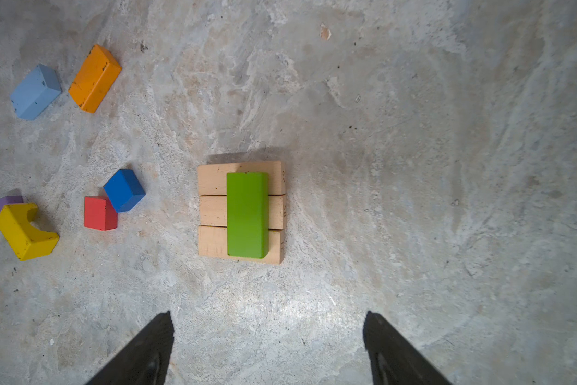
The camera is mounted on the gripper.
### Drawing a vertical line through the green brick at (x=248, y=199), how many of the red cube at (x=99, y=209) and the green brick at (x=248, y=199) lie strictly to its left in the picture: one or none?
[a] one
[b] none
a

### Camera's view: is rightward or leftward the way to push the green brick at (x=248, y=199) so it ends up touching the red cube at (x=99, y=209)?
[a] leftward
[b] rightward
a

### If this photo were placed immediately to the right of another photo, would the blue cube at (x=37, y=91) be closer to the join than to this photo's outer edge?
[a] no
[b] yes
b

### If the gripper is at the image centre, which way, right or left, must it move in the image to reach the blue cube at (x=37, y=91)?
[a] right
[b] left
b

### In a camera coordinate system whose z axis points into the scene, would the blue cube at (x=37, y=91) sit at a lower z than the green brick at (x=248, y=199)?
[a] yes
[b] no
b

